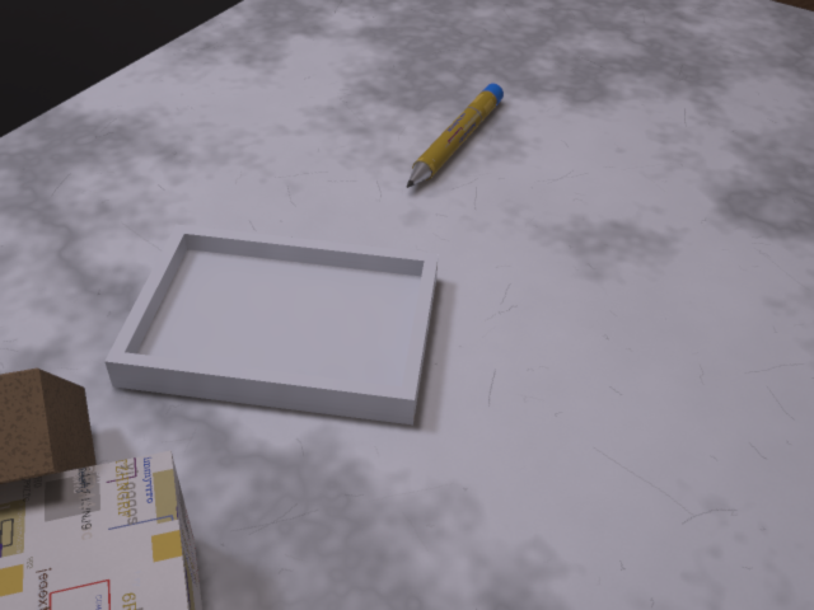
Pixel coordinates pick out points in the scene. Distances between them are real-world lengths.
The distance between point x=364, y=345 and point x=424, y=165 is 12.0 cm.
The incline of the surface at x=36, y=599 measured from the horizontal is 0°.
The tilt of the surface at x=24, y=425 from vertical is 53°.
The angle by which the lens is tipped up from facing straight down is 46°.
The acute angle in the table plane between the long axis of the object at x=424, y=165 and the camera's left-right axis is 62°.
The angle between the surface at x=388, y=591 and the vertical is 90°.
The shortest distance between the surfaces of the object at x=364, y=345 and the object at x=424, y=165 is 5.7 cm.
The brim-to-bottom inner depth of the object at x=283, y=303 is 0.9 cm.
